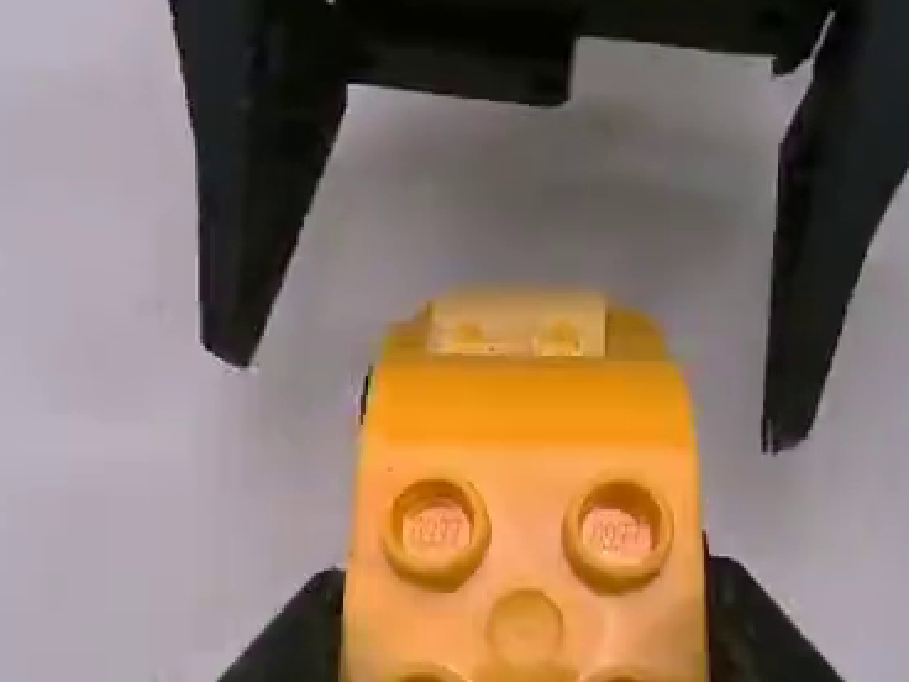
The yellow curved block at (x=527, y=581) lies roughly 0.009 m from the fingertips.
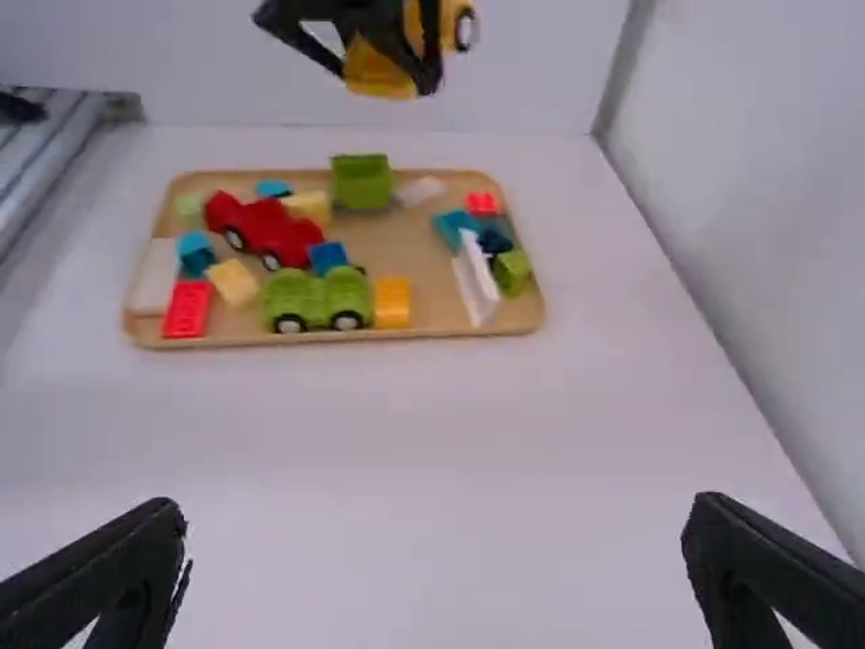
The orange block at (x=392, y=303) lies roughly 0.388 m from the fingertips.
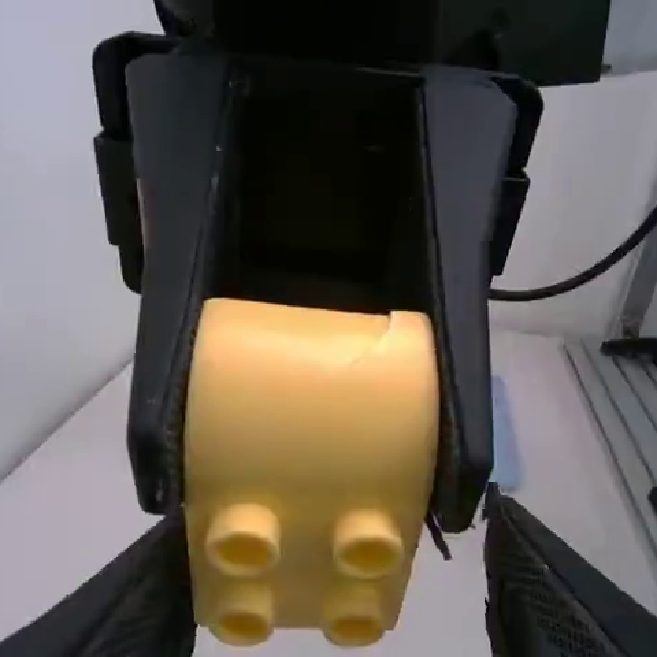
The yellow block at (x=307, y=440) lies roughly 0.037 m from the fingertips.
